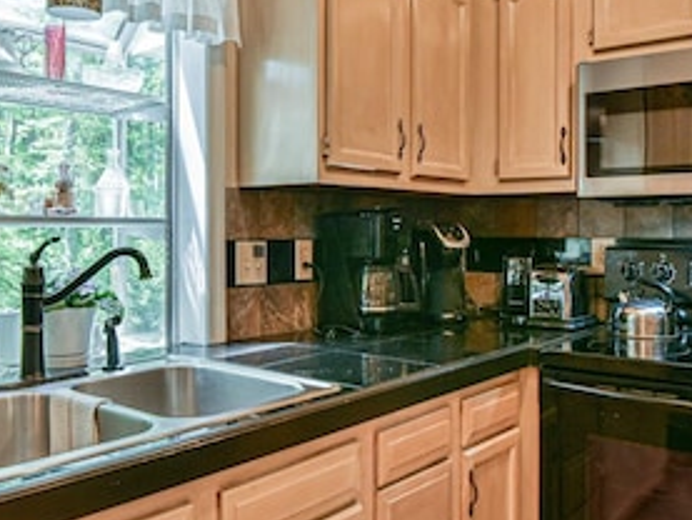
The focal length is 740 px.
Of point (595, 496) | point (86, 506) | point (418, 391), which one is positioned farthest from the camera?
point (595, 496)

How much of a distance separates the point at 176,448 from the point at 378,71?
4.55 feet

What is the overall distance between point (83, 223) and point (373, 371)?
856 mm

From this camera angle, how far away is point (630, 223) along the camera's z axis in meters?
2.68

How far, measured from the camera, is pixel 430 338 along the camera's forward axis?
91.8 inches

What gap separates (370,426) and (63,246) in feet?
3.16

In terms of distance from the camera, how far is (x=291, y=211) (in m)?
2.36

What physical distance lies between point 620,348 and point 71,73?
1692 mm

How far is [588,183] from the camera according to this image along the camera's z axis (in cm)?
242

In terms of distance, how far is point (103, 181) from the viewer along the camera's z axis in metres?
2.02

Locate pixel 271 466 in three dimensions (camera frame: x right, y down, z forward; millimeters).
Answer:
(-143, 376, 1378)

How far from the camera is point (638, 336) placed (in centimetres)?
227

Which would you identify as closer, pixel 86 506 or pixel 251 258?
pixel 86 506

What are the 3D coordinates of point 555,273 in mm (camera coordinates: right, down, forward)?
(700, 41, 2607)

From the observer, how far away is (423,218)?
277 centimetres

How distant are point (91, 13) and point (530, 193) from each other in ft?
5.70

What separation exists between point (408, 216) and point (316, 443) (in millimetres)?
1223

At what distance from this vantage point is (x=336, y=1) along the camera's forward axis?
2.02m

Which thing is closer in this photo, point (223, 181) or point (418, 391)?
point (418, 391)

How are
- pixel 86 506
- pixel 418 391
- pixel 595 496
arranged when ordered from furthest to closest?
pixel 595 496
pixel 418 391
pixel 86 506

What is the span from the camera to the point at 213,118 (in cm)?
210

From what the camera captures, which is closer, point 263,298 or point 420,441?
point 420,441

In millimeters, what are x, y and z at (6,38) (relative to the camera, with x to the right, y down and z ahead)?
(-857, -557, 1769)
